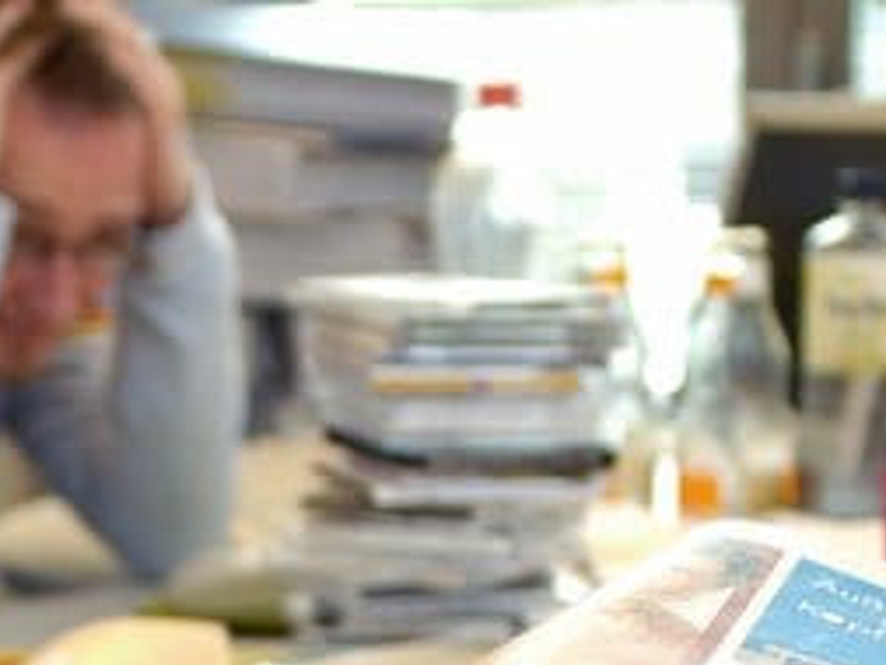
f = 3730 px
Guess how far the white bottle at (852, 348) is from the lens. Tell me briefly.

About 2.87 m.

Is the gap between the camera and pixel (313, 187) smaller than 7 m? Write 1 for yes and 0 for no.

1

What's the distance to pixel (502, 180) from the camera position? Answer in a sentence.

It's about 3.47 m away.

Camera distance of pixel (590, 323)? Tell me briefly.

Close to 2.24 m.

